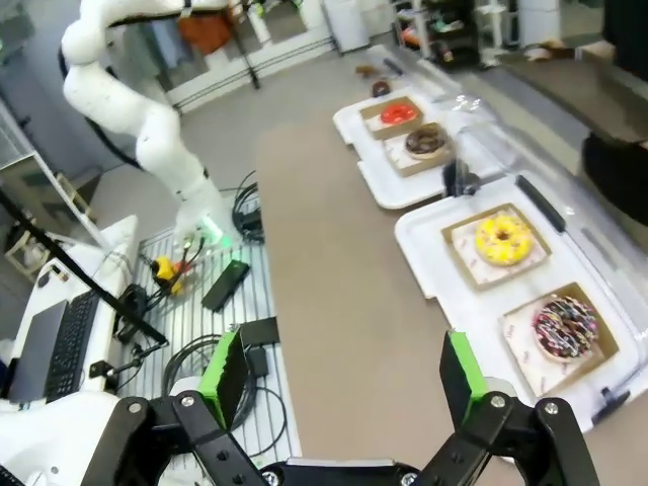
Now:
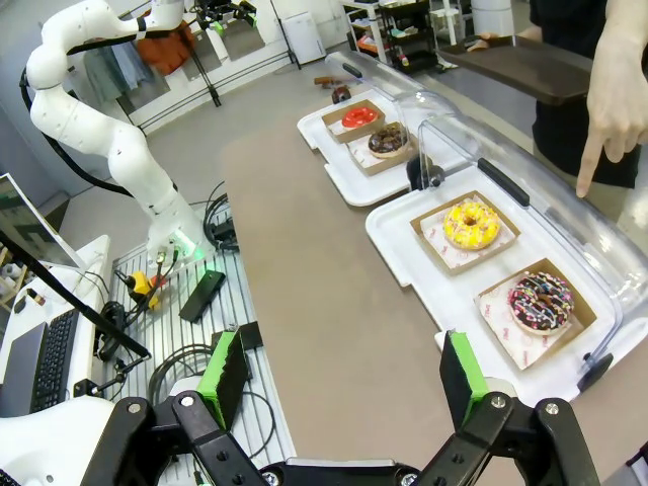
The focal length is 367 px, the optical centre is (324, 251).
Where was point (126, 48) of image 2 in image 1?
[166, 25]
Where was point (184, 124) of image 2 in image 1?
[222, 105]
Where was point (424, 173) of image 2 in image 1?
[460, 180]
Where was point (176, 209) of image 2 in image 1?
[205, 196]
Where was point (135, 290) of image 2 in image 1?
[158, 275]
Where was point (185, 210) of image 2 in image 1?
[214, 197]
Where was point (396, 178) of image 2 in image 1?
[430, 182]
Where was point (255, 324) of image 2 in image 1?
[274, 320]
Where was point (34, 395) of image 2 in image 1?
[51, 372]
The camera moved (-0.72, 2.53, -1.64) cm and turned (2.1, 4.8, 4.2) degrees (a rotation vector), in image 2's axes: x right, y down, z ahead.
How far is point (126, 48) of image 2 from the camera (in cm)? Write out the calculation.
Same point in image 1: (166, 25)
Lens distortion: too large to triangulate
Depth ≈ 296.0 cm
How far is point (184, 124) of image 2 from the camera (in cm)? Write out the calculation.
Same point in image 1: (222, 105)
Lens distortion: too large to triangulate
Depth ≈ 371.0 cm
